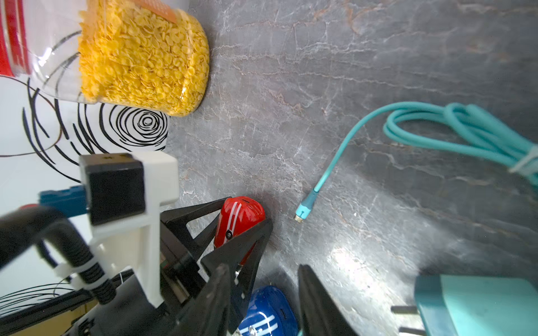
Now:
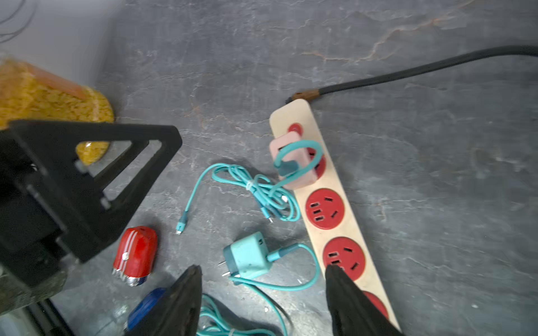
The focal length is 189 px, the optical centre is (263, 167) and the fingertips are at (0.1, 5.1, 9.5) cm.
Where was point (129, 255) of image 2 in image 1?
[233, 233]
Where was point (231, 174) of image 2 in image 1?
[454, 125]
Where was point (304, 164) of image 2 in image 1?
out of view
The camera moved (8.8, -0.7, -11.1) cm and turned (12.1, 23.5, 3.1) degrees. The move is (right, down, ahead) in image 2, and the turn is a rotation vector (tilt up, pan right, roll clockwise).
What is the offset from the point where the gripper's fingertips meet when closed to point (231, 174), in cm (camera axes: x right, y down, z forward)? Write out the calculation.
Match in image 1: (454, 125)
Lens distortion: small
Without the rotation = (454, 125) rotated by (-12.1, -23.5, -3.1) degrees = (335, 165)
Shift in x = 335 - 231 = 104 px
Pixels from centre = 335 - 263 = 72 px
Depth = (focal length · move right - pixels from centre · move ahead) / shift = (189 · 8.8 - 72 · (-11.1)) / 104 = (1663.2 - (-799.2)) / 104 = 2462.4 / 104 = 23.7 cm
Right of the camera = (x - centre x) · depth / focal length = (231 - 263) · 23.7 / 189 = -4.0 cm
Down from the camera = (y - centre y) · depth / focal length = (174 - 167) · 23.7 / 189 = 0.9 cm
From the fingertips = (right, down, depth) - fingertips = (-4.0, 0.9, 23.7) - (0.1, 5.1, 9.5) = (-4.1, -4.2, 14.2) cm
If I closed now, would that point be between the fingertips? no
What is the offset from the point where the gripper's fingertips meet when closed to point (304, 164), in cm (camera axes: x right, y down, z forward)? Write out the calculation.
Match in image 1: out of view, so can't triangulate
Estimated depth ≈ 14.6 cm
Right of the camera = (x - centre x) · depth / focal length = (304 - 263) · 14.6 / 189 = 3.2 cm
Down from the camera = (y - centre y) · depth / focal length = (164 - 167) · 14.6 / 189 = -0.2 cm
From the fingertips = (right, down, depth) - fingertips = (3.2, -0.2, 14.6) - (0.1, 5.1, 9.5) = (3.1, -5.3, 5.1) cm
If I closed now, would that point be between the fingertips? no
